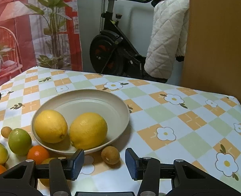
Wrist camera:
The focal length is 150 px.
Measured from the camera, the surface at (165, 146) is 24.5 cm away.
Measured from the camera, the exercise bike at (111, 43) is 121.8 cm away.
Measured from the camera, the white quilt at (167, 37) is 69.0 cm away.
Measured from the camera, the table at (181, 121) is 30.7 cm away.
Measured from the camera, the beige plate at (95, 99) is 35.1 cm away.
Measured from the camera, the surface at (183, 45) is 70.1 cm away.
